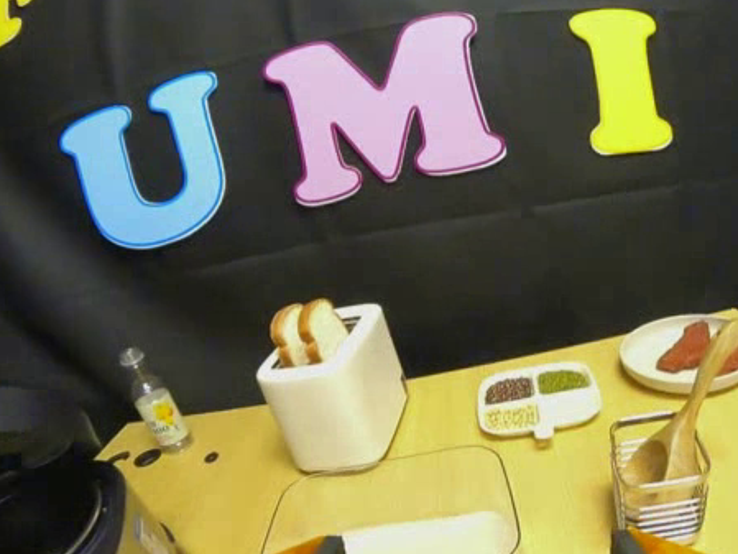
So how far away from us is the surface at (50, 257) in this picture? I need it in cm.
88.9 centimetres.
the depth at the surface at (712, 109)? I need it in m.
0.795 metres.
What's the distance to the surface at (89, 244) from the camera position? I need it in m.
0.891 metres.
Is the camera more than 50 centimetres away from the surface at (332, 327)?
Yes.
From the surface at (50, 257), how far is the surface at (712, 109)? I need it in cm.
130.7 centimetres.
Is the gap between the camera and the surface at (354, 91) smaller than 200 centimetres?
Yes.
